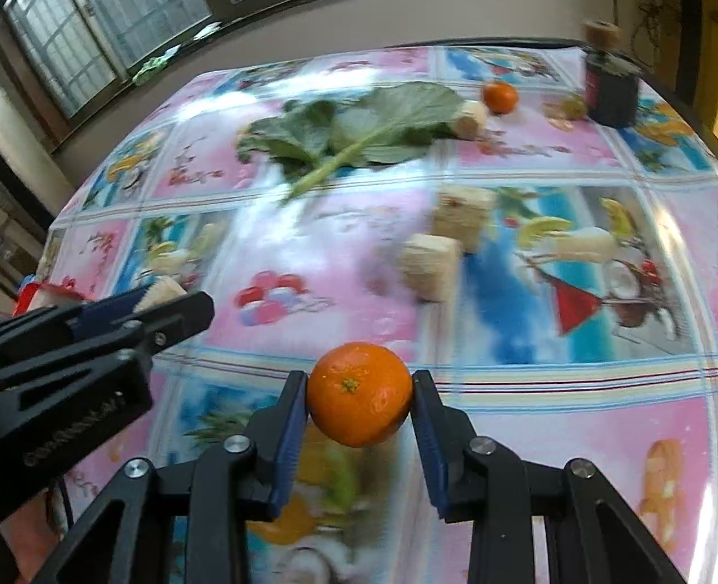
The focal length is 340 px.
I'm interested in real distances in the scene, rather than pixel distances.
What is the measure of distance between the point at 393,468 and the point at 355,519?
2.7 centimetres

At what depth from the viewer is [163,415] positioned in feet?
0.550

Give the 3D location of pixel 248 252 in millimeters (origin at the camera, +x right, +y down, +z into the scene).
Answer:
(-75, -27, 222)

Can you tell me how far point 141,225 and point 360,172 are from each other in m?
0.216

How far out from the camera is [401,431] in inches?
5.22

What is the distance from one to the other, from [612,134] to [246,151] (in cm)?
32.1

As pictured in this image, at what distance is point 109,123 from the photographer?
1.148 metres

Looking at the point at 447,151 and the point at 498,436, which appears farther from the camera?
the point at 447,151

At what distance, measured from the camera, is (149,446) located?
15.8 cm

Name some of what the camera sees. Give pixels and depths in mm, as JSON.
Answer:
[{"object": "green fruit", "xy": [573, 107], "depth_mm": 212}, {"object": "dark jar", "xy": [612, 85], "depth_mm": 176}]

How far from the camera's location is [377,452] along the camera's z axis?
0.130m

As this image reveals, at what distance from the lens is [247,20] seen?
2.736 feet

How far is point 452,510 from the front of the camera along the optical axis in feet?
0.203

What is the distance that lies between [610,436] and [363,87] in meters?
0.332

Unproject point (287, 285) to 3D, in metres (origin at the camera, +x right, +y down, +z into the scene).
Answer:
(-0.042, -0.004, 0.196)

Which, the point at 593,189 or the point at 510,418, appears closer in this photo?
the point at 510,418

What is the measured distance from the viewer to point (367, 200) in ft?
0.719

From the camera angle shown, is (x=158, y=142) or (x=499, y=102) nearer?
(x=499, y=102)
